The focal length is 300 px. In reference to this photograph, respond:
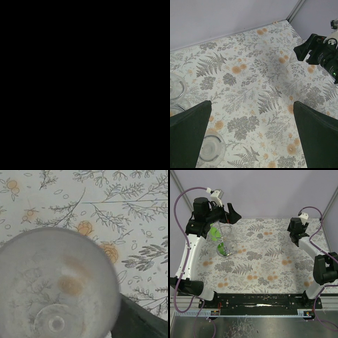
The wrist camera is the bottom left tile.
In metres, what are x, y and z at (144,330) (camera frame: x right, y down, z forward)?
(0.020, 0.026, 0.102)

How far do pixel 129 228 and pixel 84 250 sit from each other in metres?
0.24

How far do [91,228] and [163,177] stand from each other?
0.11 meters

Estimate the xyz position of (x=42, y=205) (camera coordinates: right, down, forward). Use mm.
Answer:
(-51, -58, 357)

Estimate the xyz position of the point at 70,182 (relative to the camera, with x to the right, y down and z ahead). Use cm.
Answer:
(-1.8, -8.8, 37.0)

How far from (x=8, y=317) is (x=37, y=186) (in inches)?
11.09

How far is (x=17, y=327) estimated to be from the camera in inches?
4.20

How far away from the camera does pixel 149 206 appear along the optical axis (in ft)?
1.20

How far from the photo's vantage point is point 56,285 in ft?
0.38

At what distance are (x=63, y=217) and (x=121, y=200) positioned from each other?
0.07 meters

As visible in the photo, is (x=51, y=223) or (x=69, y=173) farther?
(x=69, y=173)

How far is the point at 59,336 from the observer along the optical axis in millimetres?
108

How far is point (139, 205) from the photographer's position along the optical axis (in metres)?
0.37

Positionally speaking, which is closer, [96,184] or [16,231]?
[16,231]

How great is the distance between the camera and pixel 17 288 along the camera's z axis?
0.366 ft

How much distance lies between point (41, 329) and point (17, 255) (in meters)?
0.03

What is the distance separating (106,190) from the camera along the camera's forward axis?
37.0 centimetres

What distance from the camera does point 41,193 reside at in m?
0.36

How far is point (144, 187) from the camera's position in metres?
0.37
